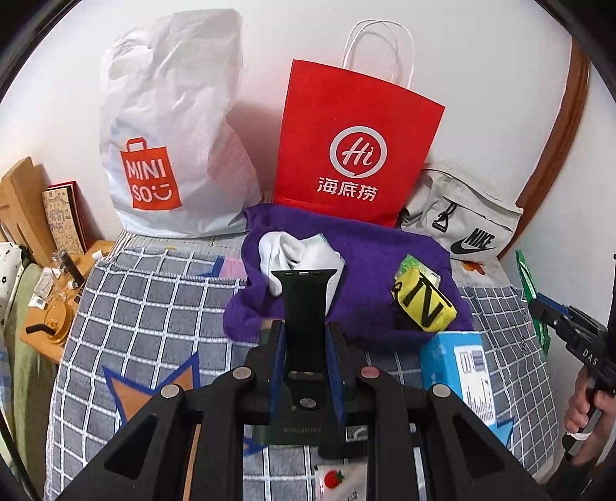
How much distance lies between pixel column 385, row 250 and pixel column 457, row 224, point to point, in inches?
6.5

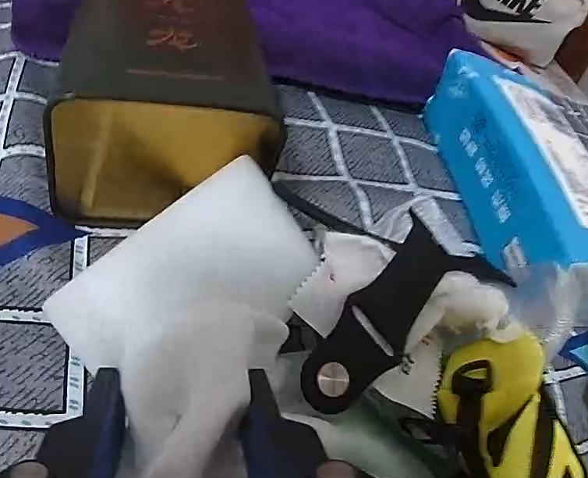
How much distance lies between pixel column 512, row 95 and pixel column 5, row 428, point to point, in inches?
11.6

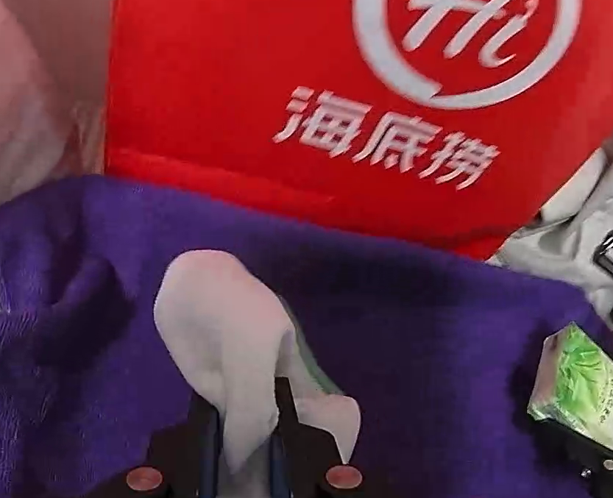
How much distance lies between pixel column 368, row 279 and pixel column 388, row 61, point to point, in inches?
4.4

